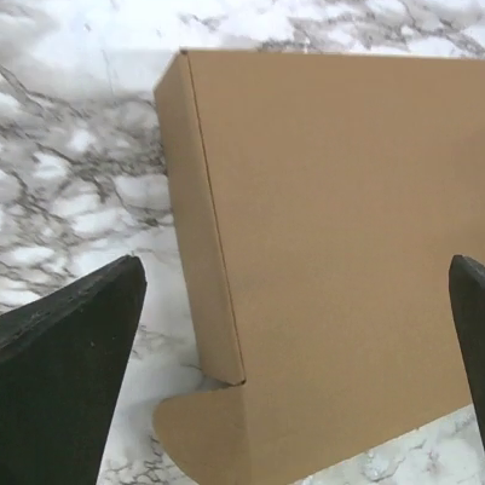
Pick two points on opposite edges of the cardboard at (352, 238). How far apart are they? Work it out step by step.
Physical span ~ 24.3 cm
Opposite edges: (352, 455), (353, 56)
Apparent span = sqrt((353 - 352)**2 + (455 - 56)**2) = 399 px
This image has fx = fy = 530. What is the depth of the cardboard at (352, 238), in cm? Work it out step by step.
Distance = focal length * physical span / apparent span = 530 * 24.3 / 399 = 32.3 cm
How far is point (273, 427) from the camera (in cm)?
27.4
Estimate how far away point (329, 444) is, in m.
0.288
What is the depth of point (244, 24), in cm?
38.2
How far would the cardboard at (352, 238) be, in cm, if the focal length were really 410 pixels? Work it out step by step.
Distance = focal length * physical span / apparent span = 410 * 24.3 / 399 = 25.0 cm
